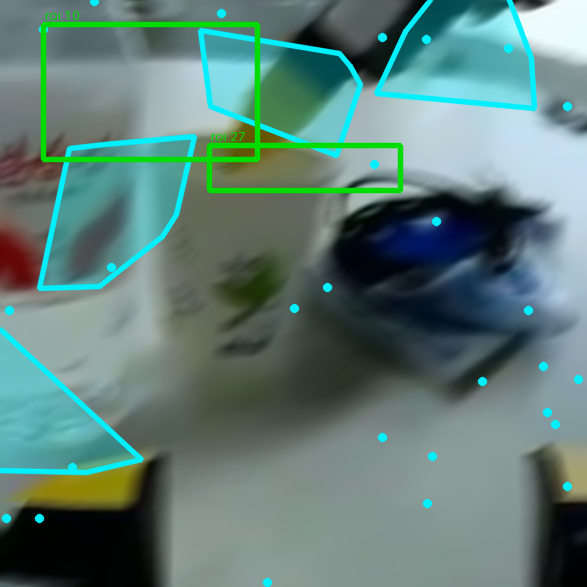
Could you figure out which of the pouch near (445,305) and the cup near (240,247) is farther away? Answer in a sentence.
Depth comparison of the pouch near (445,305) and the cup near (240,247): the farther is the pouch.
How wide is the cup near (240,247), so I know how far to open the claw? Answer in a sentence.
The cup near (240,247) is roughly 54 mm across.
